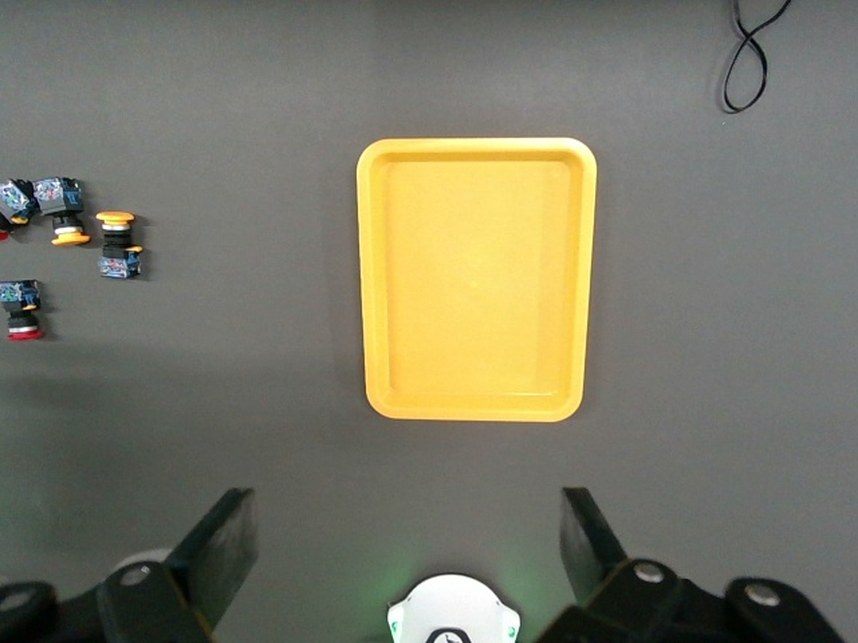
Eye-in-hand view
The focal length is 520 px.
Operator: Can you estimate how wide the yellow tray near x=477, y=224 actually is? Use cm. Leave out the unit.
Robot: 26.3
